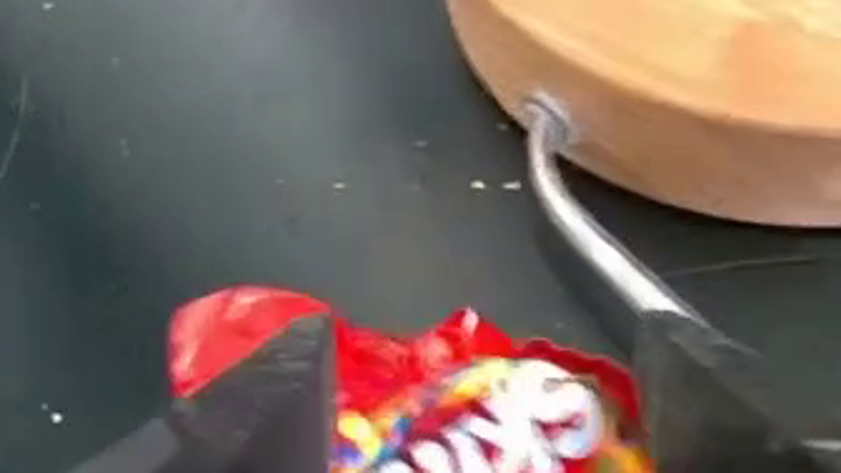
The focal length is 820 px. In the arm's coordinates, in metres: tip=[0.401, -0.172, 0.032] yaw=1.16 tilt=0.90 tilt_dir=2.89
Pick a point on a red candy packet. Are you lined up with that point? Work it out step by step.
Red candy packet: pixel (486, 426)
Spot straight below the gripper: (494, 386)
Gap right in the picture ≈ -0.002 m
Gap up in the picture ≈ -0.006 m
Picture right, in the arm's axes = (cos(yaw), sin(yaw)) = (cos(1.16), sin(1.16)) = (0.399, 0.917)
Picture up, in the arm's axes = (-sin(yaw), cos(yaw)) = (-0.917, 0.399)
Move = gap right × picture right + gap up × picture up = -0.002 × (0.399, 0.917) + (-0.006) × (-0.917, 0.399) = (0.005, -0.004) m
Target = tip + move = (0.401, -0.172) + (0.005, -0.004) = (0.406, -0.176) m
Distance to move = √(0.005² + (-0.004)²) = 0.006 m
Lined up (within 0.02 m)? 0.006 < 0.02, so yes
